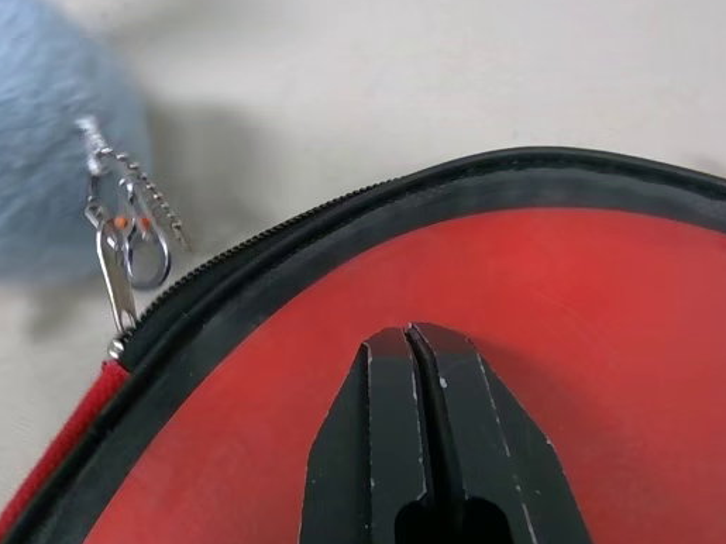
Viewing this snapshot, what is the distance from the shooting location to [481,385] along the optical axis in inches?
3.00

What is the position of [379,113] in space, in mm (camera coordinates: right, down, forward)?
(5, -50, 176)

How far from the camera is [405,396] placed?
0.242 ft

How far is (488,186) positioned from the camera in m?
0.127

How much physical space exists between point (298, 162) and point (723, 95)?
0.409ft

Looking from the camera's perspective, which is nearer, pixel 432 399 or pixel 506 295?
pixel 432 399

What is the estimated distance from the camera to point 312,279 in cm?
11.6

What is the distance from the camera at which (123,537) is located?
3.57 inches

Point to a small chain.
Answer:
[155,195]

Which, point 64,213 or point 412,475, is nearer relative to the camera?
point 412,475

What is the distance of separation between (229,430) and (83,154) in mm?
61

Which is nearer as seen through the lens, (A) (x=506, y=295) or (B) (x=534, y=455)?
(B) (x=534, y=455)

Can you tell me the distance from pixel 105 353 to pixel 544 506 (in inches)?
3.93

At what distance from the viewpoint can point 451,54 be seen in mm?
186

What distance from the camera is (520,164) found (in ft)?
0.422

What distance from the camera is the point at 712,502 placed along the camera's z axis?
3.63 inches

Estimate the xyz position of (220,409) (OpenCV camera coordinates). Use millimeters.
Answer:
(-26, 26, 101)

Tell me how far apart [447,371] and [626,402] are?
0.045m
